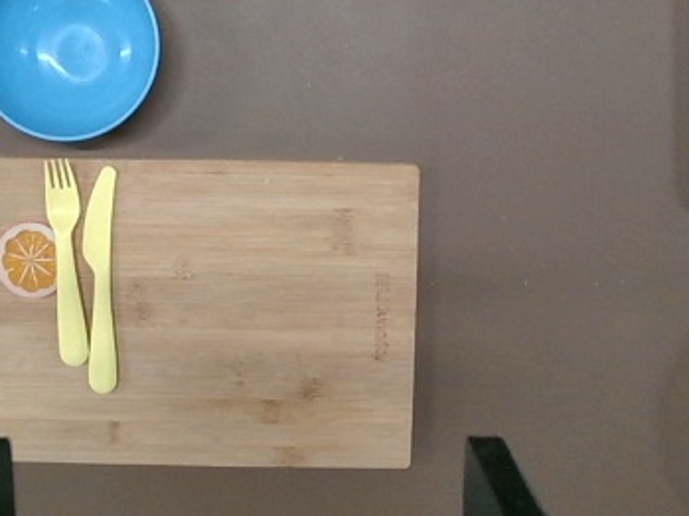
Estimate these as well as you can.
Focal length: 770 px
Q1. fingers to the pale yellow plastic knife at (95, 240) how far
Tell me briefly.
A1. Around 0.440 metres, I'd say.

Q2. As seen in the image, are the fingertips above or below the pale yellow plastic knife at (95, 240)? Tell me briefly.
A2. The fingertips appear below the pale yellow plastic knife at (95, 240) in the image.

